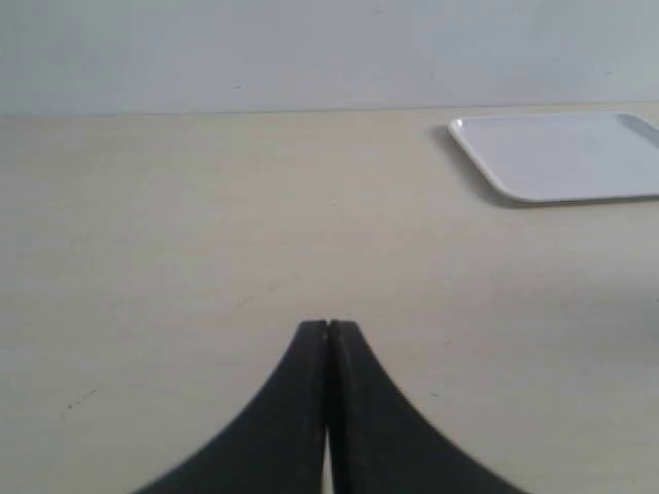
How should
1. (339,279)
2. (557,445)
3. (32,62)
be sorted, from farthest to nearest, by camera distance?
(32,62) → (339,279) → (557,445)

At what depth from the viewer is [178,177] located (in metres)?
0.434

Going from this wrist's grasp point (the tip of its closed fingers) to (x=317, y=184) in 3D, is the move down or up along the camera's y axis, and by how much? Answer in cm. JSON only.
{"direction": "up", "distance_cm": 6.6}

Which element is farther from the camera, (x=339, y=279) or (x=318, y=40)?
(x=318, y=40)

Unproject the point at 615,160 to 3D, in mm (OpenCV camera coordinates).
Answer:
(266, -60, 473)

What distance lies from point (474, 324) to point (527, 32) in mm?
353

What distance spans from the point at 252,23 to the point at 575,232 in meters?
0.336

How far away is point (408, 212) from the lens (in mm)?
400

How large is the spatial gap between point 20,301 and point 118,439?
126 millimetres

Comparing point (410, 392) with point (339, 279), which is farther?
point (339, 279)

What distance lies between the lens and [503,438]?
249mm

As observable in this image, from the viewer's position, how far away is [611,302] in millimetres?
325

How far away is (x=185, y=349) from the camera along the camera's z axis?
287 millimetres

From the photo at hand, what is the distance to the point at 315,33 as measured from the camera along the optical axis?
1.618 feet

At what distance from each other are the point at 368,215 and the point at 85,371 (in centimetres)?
21.8

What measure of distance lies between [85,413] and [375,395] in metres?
0.224

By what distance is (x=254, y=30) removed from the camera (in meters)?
0.483

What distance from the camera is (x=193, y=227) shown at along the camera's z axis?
37.6 centimetres

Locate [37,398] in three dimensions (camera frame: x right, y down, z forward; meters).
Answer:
(-0.148, 0.089, 0.261)

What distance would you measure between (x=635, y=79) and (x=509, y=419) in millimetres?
480

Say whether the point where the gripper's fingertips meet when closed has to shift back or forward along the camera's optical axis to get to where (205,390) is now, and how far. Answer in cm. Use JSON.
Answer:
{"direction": "forward", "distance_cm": 14.7}

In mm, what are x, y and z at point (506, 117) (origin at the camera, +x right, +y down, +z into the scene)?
(187, -112, 533)

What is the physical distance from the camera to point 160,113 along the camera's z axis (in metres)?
0.524

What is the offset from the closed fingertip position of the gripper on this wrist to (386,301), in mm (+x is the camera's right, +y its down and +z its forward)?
(36, 17, 201)

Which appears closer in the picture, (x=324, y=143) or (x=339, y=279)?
(x=339, y=279)

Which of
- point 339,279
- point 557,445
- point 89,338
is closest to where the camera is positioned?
point 557,445

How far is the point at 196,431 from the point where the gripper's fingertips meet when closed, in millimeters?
160
